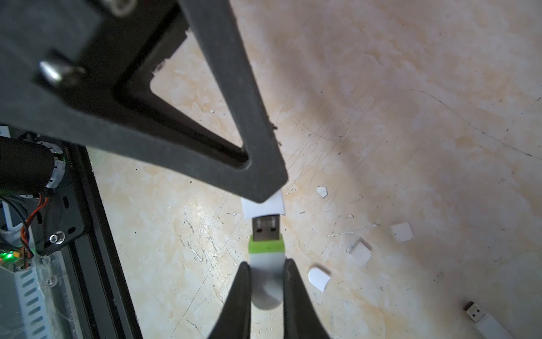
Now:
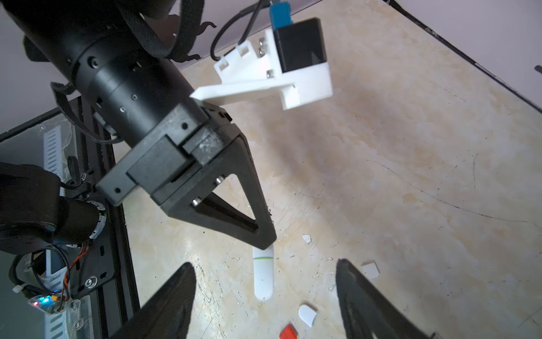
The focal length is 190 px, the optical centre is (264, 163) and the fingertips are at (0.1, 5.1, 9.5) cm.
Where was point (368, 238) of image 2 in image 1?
[402, 192]
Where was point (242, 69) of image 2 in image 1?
out of view
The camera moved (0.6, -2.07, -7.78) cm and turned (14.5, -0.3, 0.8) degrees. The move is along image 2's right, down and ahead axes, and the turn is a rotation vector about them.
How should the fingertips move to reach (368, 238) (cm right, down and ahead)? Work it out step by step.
Match in image 1: (402, 192)
Lens distortion: small
With the camera's turn undone = (402, 192) rotated by (-14.5, 0.3, -0.8) degrees = (415, 242)
Disparity in x = 415 − 368 = 47 px
Pixels from centre = 415 − 264 = 151 px
Depth = (focal length × move right − pixels from centre × move ahead) ÷ disparity = (190 × 0.6 − 151 × (-7.78)) ÷ 47 = (114 − (-1174.78)) ÷ 47 = 1288.78 ÷ 47 = 27.4 cm
Right of the camera ≈ 15.1 cm
Down from the camera ≈ 10.1 cm
Offset = (right, down, depth) − fingertips = (15.1, 10.1, 27.4) − (0.1, 5.1, 9.5) = (15.0, 5.0, 17.9) cm
Would the fingertips close on that exact spot? no
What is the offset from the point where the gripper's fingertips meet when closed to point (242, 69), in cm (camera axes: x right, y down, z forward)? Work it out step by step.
Match in image 1: out of view, so can't triangulate
Estimated depth ≈ 12.5 cm
Right of the camera ≈ -1.4 cm
Down from the camera ≈ -5.8 cm
Offset = (right, down, depth) − fingertips = (-1.4, -5.8, 12.5) − (0.1, 5.1, 9.5) = (-1.5, -10.9, 3.0) cm
Would the fingertips close on that exact spot? no
